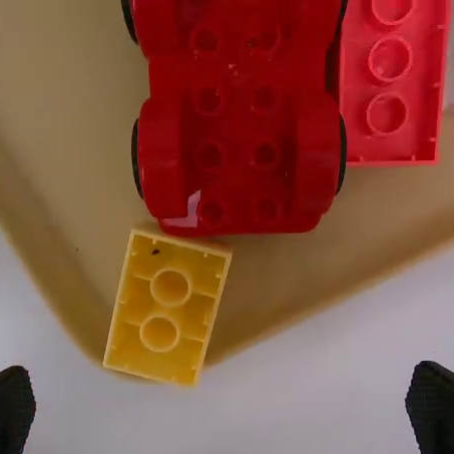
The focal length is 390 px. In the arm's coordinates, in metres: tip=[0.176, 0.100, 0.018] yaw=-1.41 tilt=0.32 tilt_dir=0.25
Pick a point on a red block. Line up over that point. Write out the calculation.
Red block: pixel (390, 90)
Spot straight below the gripper: (225, 315)
Gap right in the image ≈ 0.049 m
Gap up in the image ≈ 0.076 m
Image right, in the arm's axes = (cos(yaw), sin(yaw)) = (cos(-1.41), sin(-1.41)) = (0.160, -0.987)
Image up, in the arm's axes = (-sin(yaw), cos(yaw)) = (0.987, 0.160)
Move = gap right × image right + gap up × image up = 0.049 × (0.160, -0.987) + 0.076 × (0.987, 0.160) = (0.083, -0.036) m
New position = tip + move = (0.176, 0.100) + (0.083, -0.036) = (0.259, 0.064) m
Length of the move = √(0.083² + (-0.036)²) = 0.090 m
Already lined up (within 0.02 m)? 0.090 ≥ 0.02, so no
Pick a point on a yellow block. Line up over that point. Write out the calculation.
Yellow block: pixel (161, 308)
Spot straight below the gripper: (225, 315)
Gap right in the image ≈ -0.021 m
Gap up in the image ≈ 0.008 m
Image right, in the arm's axes = (cos(yaw), sin(yaw)) = (cos(-1.41), sin(-1.41)) = (0.160, -0.987)
Image up, in the arm's axes = (-sin(yaw), cos(yaw)) = (0.987, 0.160)
Move = gap right × image right + gap up × image up = -0.021 × (0.160, -0.987) + 0.008 × (0.987, 0.160) = (0.005, 0.022) m
New position = tip + move = (0.176, 0.100) + (0.005, 0.022) = (0.181, 0.122) m
Length of the move = √(0.005² + 0.022²) = 0.023 m
Already lined up (within 0.02 m)? 0.023 ≥ 0.02, so no
